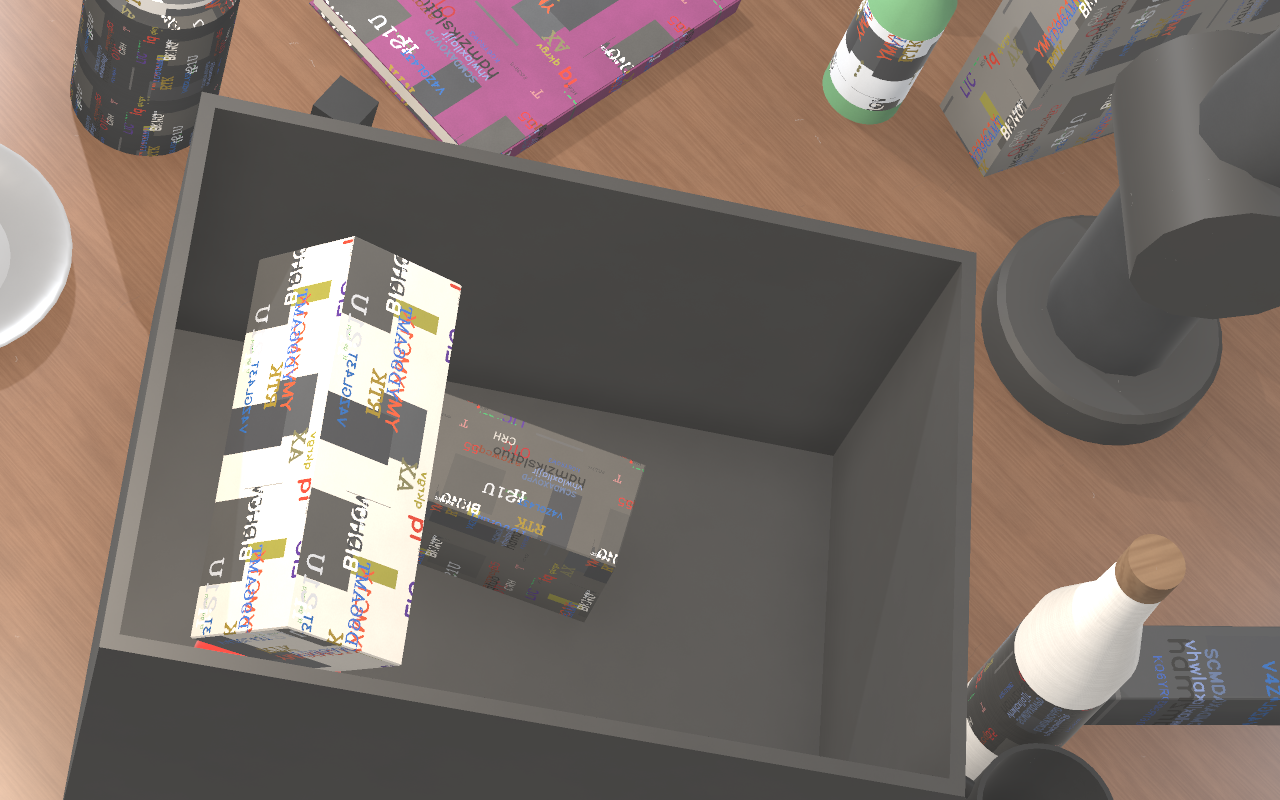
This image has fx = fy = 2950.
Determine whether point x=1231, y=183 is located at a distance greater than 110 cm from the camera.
yes
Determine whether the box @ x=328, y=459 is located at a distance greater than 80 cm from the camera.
yes
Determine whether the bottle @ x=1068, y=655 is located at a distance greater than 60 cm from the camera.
yes
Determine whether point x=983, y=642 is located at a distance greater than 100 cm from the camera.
yes
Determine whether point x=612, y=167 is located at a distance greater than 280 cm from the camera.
no
